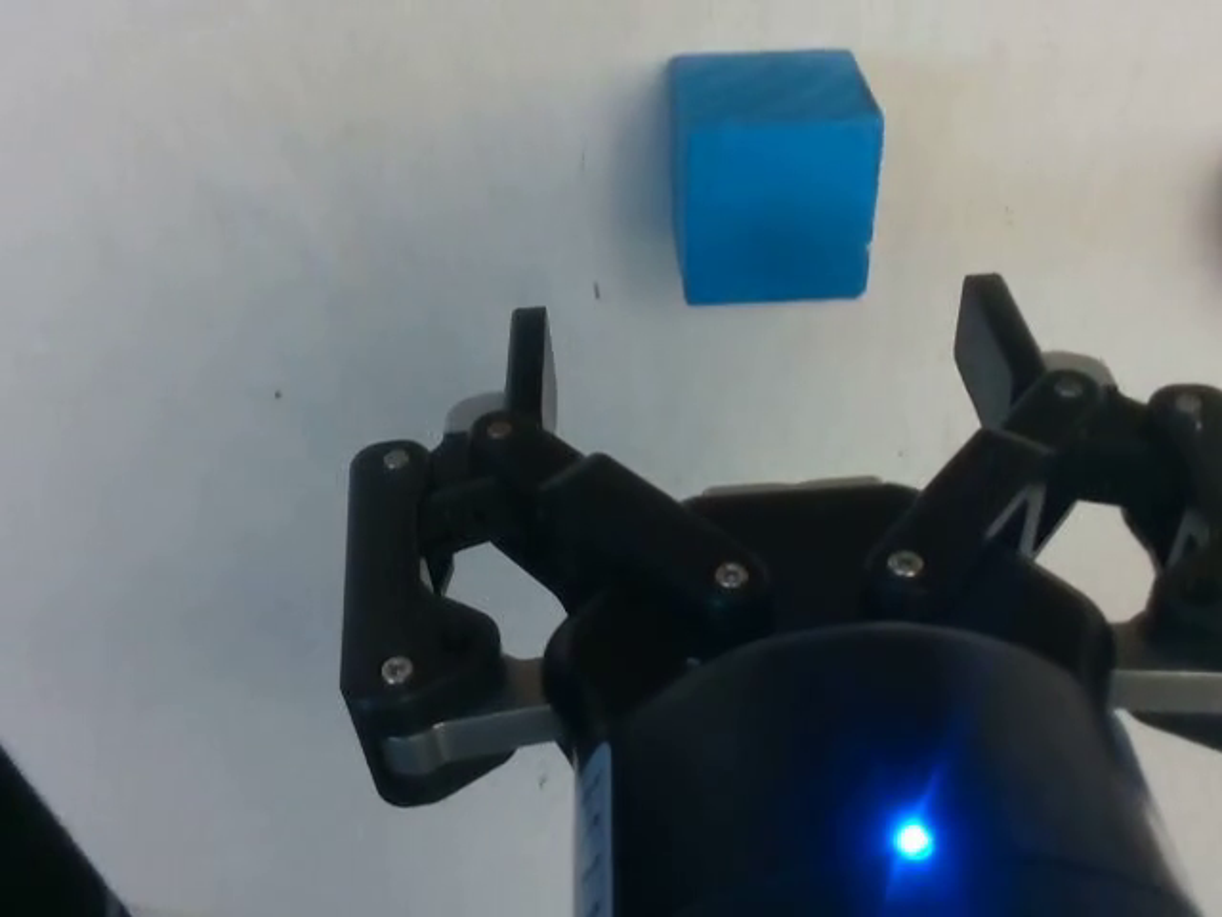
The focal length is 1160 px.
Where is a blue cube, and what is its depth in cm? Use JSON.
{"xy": [774, 176], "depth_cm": 28.3}
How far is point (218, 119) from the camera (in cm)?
32.9
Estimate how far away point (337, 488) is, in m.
0.413
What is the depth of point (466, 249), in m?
0.355
